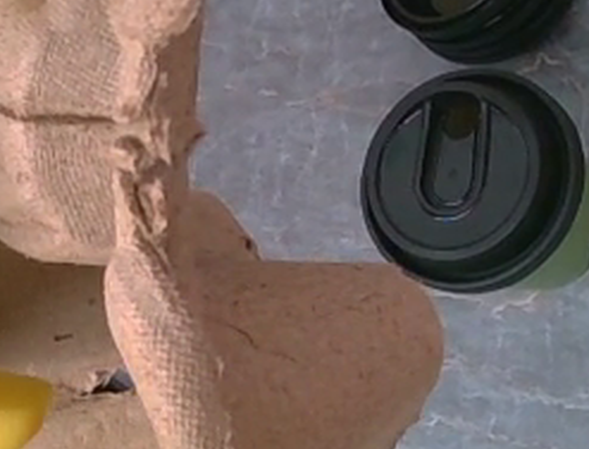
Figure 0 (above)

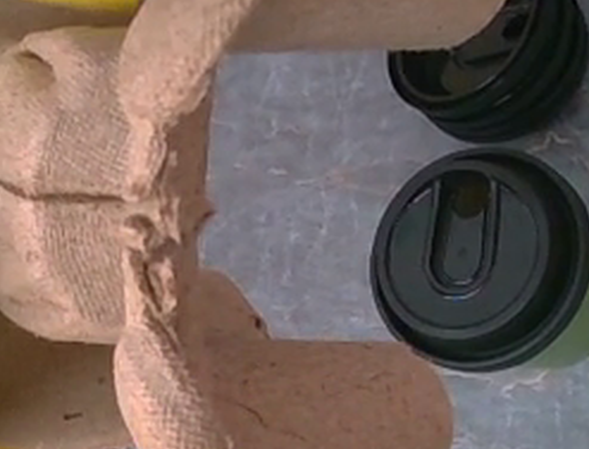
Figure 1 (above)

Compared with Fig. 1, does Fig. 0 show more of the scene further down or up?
Down.
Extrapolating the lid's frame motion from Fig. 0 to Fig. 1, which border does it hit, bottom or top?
Bottom.
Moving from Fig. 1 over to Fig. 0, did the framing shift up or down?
Down.
